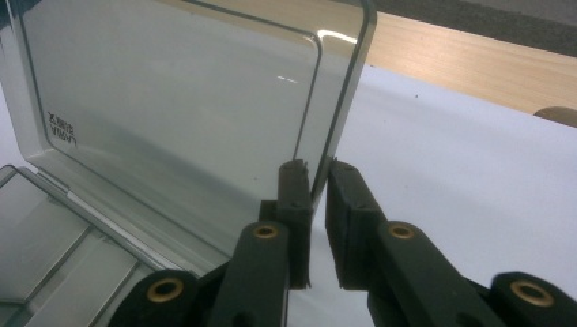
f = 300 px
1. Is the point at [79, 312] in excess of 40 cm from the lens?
No
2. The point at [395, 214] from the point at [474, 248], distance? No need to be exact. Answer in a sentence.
It's about 5 cm.
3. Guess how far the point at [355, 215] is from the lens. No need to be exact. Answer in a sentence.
It's 7 cm away.
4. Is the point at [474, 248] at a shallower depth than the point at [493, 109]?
Yes
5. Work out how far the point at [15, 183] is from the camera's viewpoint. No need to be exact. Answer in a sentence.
The camera is 19 cm from the point at [15, 183].
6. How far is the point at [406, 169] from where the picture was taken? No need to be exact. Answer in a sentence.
I'd estimate 20 cm.
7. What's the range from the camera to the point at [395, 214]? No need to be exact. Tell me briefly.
Roughly 19 cm from the viewpoint.
